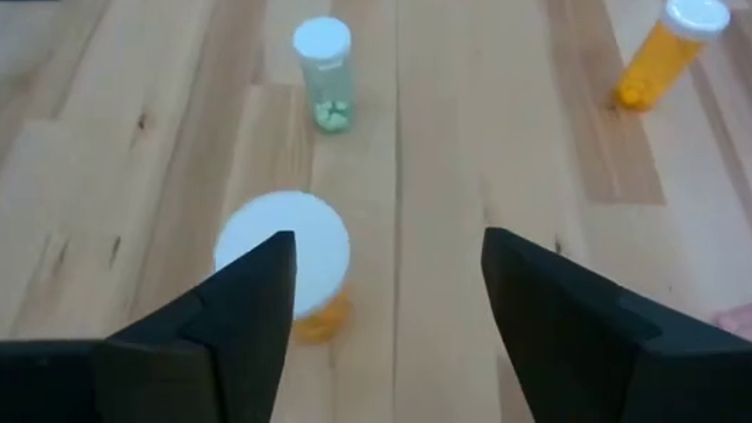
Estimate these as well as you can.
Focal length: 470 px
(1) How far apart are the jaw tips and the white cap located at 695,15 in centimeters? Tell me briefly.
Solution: Close to 19.9 cm.
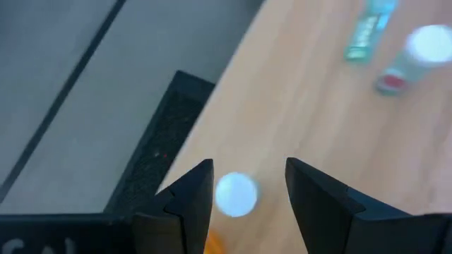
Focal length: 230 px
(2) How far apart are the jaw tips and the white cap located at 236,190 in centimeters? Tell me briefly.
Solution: Close to 3.6 cm.
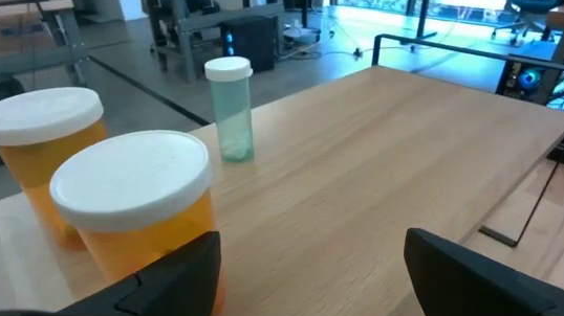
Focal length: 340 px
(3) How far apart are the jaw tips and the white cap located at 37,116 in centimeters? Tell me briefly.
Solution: Close to 11.9 cm.
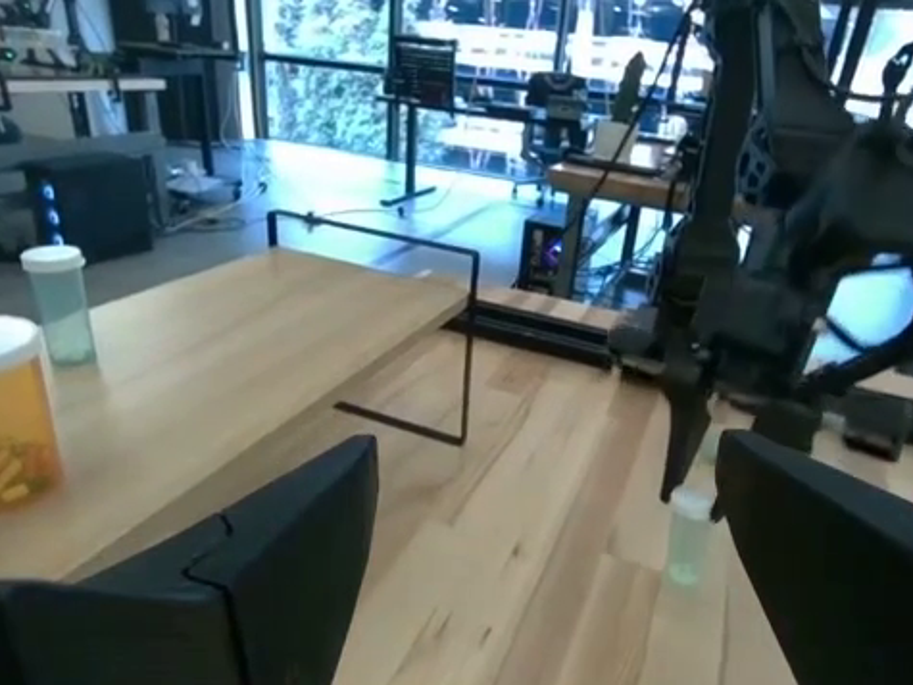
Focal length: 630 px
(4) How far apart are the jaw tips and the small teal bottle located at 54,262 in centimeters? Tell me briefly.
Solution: Close to 32.4 cm.
